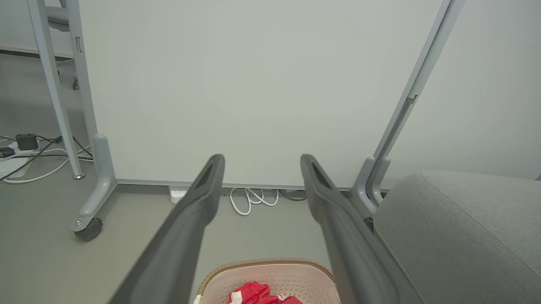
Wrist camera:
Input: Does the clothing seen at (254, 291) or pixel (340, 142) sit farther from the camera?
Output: It's pixel (340, 142).
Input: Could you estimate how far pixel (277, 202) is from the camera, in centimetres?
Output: Roughly 84.0 centimetres from the viewpoint.
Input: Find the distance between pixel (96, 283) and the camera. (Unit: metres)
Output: Looks like 0.472 metres.
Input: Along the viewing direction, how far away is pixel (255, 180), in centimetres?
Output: It's about 78.1 centimetres away.
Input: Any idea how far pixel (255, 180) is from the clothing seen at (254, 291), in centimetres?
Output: My estimate is 40.1 centimetres.
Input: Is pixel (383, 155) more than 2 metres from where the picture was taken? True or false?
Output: false
